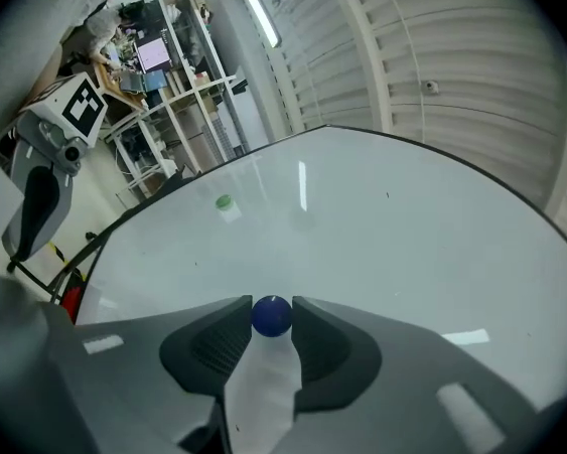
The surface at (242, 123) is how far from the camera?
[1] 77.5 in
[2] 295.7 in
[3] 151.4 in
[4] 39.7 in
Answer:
1
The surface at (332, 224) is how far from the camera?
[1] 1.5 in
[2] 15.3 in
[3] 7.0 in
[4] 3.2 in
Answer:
3
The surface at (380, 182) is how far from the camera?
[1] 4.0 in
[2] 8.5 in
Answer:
2
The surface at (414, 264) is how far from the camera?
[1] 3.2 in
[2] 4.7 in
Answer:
2
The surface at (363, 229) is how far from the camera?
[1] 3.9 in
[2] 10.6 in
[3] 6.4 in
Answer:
3
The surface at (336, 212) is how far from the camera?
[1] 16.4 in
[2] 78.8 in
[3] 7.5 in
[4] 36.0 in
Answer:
3
